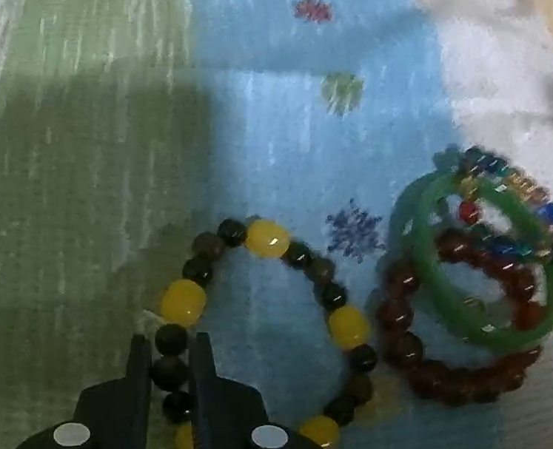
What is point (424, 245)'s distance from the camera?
15.3cm

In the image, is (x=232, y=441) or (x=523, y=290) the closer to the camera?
(x=232, y=441)

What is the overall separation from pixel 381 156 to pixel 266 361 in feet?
0.301

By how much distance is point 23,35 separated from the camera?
16.7 centimetres

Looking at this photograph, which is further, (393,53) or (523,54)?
(523,54)

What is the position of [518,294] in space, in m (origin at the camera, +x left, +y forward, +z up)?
(-0.101, 0.166, -0.026)

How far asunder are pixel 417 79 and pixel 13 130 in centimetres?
17.3

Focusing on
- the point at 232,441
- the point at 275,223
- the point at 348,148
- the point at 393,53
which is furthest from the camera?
the point at 393,53

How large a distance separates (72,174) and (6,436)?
90 mm

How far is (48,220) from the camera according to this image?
0.136 meters

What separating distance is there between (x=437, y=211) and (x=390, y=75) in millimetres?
66

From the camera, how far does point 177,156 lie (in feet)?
0.518

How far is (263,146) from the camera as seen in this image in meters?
0.168

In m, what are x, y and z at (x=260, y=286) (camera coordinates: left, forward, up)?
(0.005, 0.147, -0.020)

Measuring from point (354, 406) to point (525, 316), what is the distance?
0.081 meters

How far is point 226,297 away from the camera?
14.3 cm

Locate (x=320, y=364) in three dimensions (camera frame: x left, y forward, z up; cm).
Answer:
(-1.6, 14.2, -4.5)

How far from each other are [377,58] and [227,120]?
8.0cm

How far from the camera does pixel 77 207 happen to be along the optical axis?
0.141 meters

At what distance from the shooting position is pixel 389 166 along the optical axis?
0.177 m

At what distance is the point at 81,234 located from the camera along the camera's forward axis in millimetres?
137

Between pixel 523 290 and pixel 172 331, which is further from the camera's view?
pixel 523 290

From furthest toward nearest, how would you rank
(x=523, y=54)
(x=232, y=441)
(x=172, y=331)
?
(x=523, y=54) → (x=172, y=331) → (x=232, y=441)
